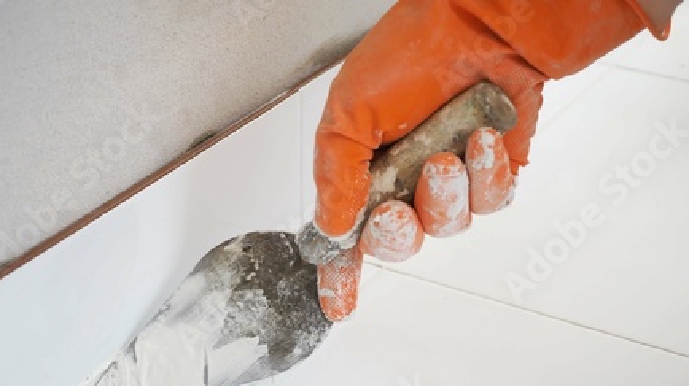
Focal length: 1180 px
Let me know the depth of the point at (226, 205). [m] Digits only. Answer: 0.593
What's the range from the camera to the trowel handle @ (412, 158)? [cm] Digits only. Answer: 50.7
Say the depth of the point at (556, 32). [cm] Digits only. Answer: 48.9
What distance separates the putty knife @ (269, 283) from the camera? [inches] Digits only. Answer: 22.4
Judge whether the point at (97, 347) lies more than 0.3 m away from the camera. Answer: Yes.
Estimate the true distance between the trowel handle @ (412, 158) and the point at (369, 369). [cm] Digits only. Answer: 13.1
